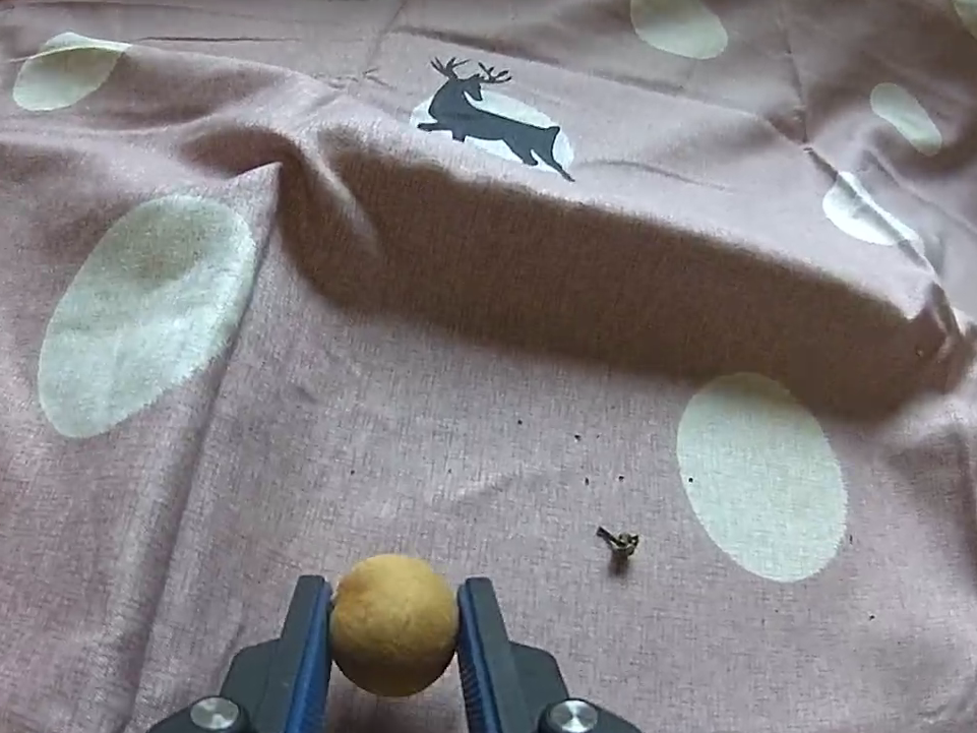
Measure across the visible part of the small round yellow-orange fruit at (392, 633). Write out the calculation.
True span ≈ 2.6 cm
Endpoints: (384, 696), (403, 555)
Span in pixels = √((403 − 384)² + (696 − 555)²) = 142 px
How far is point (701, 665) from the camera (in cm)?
13.6
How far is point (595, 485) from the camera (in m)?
0.159
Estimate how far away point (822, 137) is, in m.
0.274
